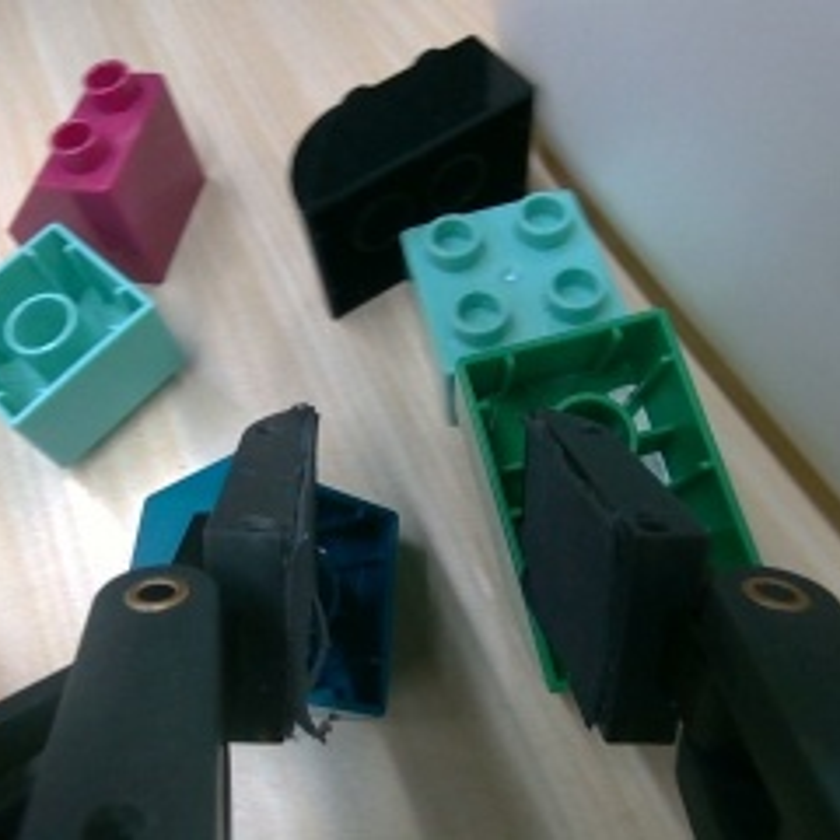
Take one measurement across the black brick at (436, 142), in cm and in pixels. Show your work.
Actual span ≈ 4.6 cm
Endpoints: (309, 233), (523, 81)
Apparent span = √((523 − 309)² + (233 − 81)²) = 262 px
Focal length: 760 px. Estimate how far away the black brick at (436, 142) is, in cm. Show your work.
Distance = focal length × actual span / apparent span = 760 × 4.6 / 262 = 13.3 cm
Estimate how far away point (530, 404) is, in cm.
11.4
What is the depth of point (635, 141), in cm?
11.9
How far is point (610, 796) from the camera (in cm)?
10.9
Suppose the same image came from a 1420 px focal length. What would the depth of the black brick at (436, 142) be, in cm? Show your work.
Distance = focal length × actual span / apparent span = 1420 × 4.6 / 262 = 24.9 cm
